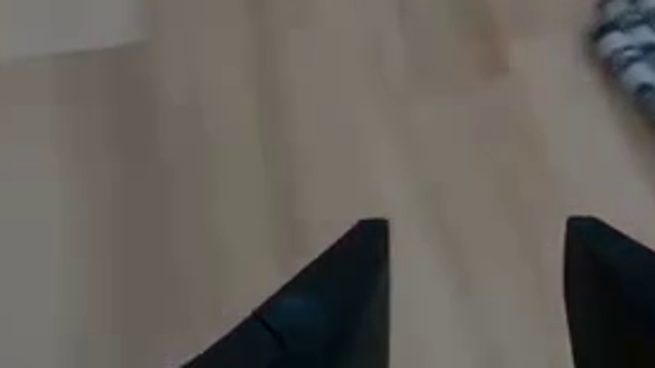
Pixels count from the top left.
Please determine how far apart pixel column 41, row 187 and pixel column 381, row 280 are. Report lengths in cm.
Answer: 12.5
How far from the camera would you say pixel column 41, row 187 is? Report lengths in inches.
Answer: 7.5
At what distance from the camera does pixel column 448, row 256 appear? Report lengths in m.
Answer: 0.180
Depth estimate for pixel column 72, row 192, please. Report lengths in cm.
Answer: 18.9
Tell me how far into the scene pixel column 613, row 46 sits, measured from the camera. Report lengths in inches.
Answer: 8.0
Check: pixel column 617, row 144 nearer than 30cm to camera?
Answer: yes
